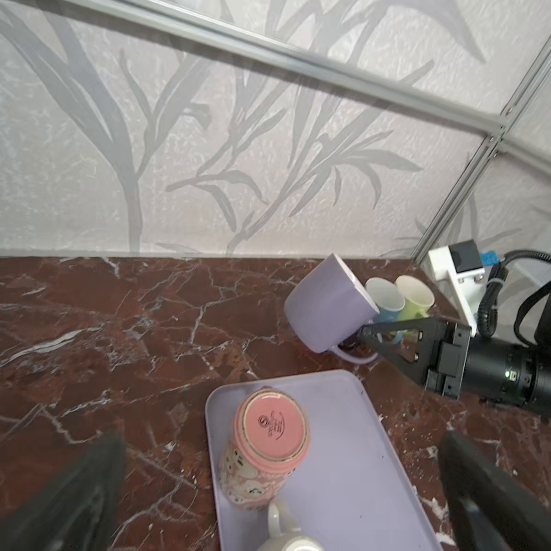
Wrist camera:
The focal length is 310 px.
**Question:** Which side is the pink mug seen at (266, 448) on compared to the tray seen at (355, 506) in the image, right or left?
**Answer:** left

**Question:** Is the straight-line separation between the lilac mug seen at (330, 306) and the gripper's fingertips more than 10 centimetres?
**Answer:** yes

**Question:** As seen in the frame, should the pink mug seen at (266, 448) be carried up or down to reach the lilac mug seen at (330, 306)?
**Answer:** up

